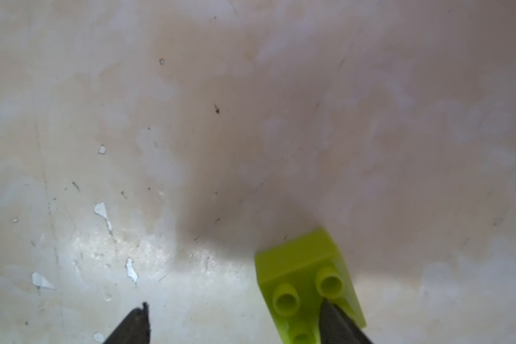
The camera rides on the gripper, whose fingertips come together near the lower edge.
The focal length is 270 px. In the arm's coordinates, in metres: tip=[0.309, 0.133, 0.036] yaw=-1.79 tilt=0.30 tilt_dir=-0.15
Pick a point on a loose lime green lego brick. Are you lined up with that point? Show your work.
Loose lime green lego brick: pixel (309, 290)
Where the gripper would land: (237, 280)
Error right in the image ≈ 0.027 m
Error up in the image ≈ 0.007 m (measured in the arm's xy plane; from this camera angle, the point appears below the landing spot)
Image right, in the arm's axes = (cos(yaw), sin(yaw)) = (cos(-1.79), sin(-1.79)) = (-0.217, -0.976)
Image up, in the arm's axes = (-sin(yaw), cos(yaw)) = (0.976, -0.217)
Move = error right * image right + error up * image up = 0.027 * (-0.217, -0.976) + 0.007 * (0.976, -0.217) = (0.001, -0.028) m
Target = tip + move = (0.309, 0.133) + (0.001, -0.028) = (0.310, 0.105) m
Distance to move = sqrt(0.001^2 + (-0.028)^2) = 0.028 m
Lined up (within 0.02 m)? 0.028 >= 0.02, so no
